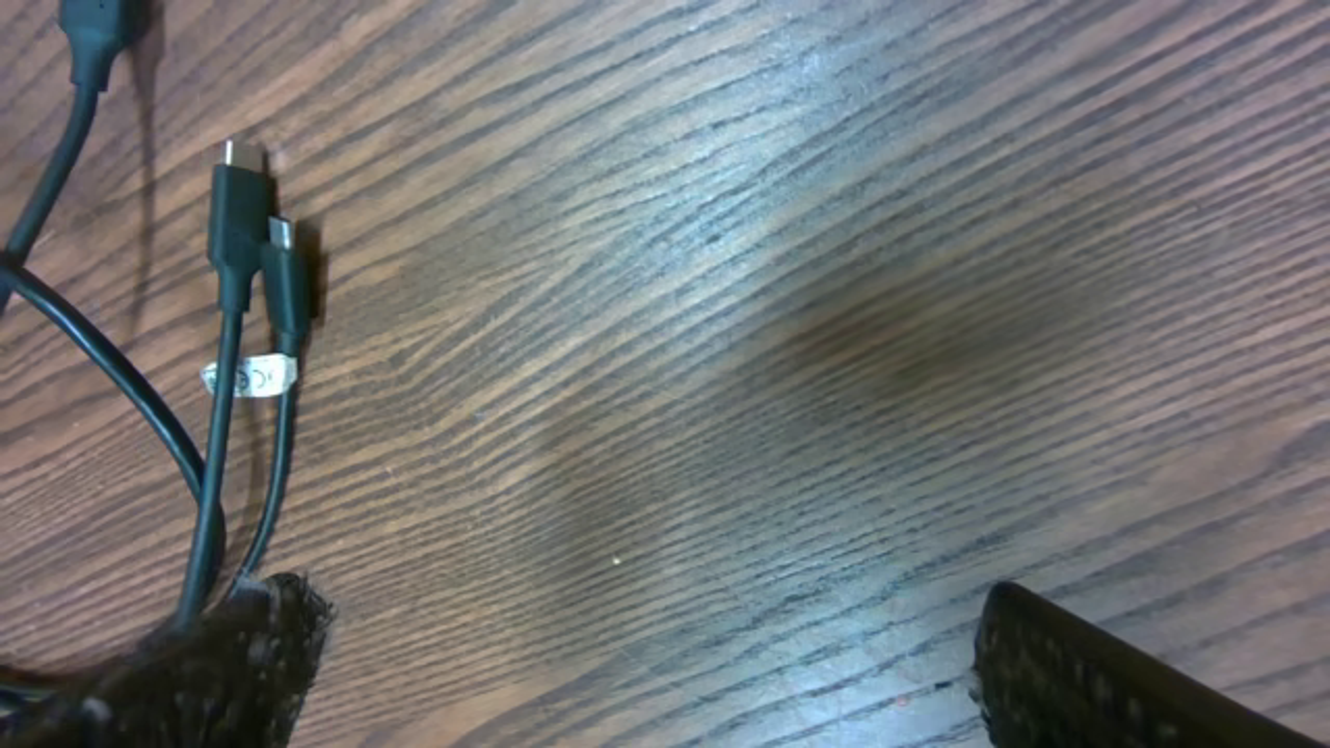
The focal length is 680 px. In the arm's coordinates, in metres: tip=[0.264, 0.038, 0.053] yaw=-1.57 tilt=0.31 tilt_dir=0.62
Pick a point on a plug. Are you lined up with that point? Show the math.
Plug: at (94, 34)
Where the gripper would land: (711, 474)
Error right in the picture: about -0.150 m
Error up in the picture: about 0.103 m
Picture right, in the arm's axes = (cos(yaw), sin(yaw)) = (cos(-1.57), sin(-1.57)) = (0.001, -1.000)
Picture up, in the arm's axes = (-sin(yaw), cos(yaw)) = (1.000, 0.001)
Move = error right * picture right + error up * picture up = -0.150 * (0.001, -1.000) + 0.103 * (1.000, 0.001) = (0.103, 0.150) m
Target = tip + move = (0.264, 0.038) + (0.103, 0.150) = (0.367, 0.188) m
Distance to move = sqrt(0.103^2 + 0.150^2) = 0.182 m
Lined up (within 0.02 m)? 0.182 >= 0.02, so no
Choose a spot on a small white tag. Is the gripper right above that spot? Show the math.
Small white tag: at (264, 372)
Where the gripper would land: (711, 474)
Error right in the picture: about -0.115 m
Error up in the picture: about 0.020 m
Picture right, in the arm's axes = (cos(yaw), sin(yaw)) = (cos(-1.57), sin(-1.57)) = (0.001, -1.000)
Picture up, in the arm's axes = (-sin(yaw), cos(yaw)) = (1.000, 0.001)
Move = error right * picture right + error up * picture up = -0.115 * (0.001, -1.000) + 0.020 * (1.000, 0.001) = (0.020, 0.115) m
Target = tip + move = (0.264, 0.038) + (0.020, 0.115) = (0.284, 0.153) m
Distance to move = sqrt(0.020^2 + 0.115^2) = 0.117 m
Lined up (within 0.02 m)? 0.117 >= 0.02, so no
